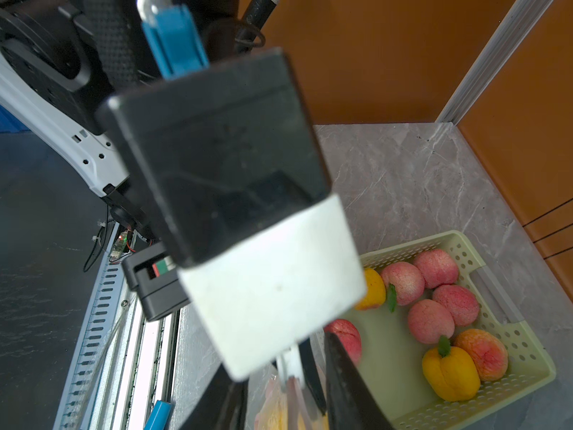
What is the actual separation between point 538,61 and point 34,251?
104.2 centimetres

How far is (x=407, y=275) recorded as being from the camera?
1.248 feet

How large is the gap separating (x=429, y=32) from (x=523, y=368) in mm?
609

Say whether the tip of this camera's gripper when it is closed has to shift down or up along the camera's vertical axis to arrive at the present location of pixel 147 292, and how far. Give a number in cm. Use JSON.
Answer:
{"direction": "up", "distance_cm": 2.0}

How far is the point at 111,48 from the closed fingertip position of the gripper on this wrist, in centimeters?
13.8

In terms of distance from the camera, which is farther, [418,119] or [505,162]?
[418,119]

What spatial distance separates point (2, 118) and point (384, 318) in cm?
87.0

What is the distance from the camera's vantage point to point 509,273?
0.47 meters

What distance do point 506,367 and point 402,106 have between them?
58.7 centimetres

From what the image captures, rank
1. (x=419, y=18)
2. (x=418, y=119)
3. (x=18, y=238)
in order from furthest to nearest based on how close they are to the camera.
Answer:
(x=418, y=119), (x=419, y=18), (x=18, y=238)

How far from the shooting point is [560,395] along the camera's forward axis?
14.91 inches

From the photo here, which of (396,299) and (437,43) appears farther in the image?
(437,43)

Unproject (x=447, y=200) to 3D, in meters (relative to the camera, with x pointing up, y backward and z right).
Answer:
(0.031, -0.548, 0.367)

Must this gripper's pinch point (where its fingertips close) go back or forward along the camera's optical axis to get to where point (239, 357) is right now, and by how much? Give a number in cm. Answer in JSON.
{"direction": "back", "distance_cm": 5.6}

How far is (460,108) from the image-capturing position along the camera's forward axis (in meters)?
0.68

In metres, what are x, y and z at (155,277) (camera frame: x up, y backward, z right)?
(-0.025, -0.103, -0.056)

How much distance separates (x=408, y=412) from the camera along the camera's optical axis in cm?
35.0

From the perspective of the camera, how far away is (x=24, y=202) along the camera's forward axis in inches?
18.50

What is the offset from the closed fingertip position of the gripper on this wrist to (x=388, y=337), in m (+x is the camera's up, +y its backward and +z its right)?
(-0.136, -0.300, 0.164)

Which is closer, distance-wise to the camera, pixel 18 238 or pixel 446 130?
pixel 18 238

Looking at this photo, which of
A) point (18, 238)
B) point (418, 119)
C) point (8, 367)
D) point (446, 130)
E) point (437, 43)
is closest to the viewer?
point (8, 367)

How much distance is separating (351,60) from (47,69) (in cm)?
57.0

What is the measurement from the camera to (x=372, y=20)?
1.619 ft

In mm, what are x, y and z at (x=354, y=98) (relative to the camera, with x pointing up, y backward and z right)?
(289, -633, 179)

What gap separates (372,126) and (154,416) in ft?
2.31

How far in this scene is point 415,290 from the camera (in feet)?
1.23

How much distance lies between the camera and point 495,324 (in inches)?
14.83
